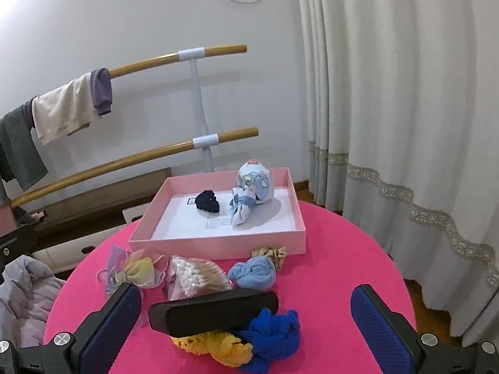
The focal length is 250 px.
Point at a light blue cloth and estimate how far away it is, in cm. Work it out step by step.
Position in the image: (257, 274)
Edges: (228, 273), (275, 273)
Apparent size = 275 - 228 = 47 px
True size ≈ 6.4 cm
Depth = focal length · true size / apparent size = 250 · 6.4 / 47 = 34.0 cm
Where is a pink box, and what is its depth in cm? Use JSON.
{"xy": [171, 226], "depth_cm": 49.2}
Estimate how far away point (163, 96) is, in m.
1.329
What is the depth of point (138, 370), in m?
0.242
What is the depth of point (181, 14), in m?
1.067
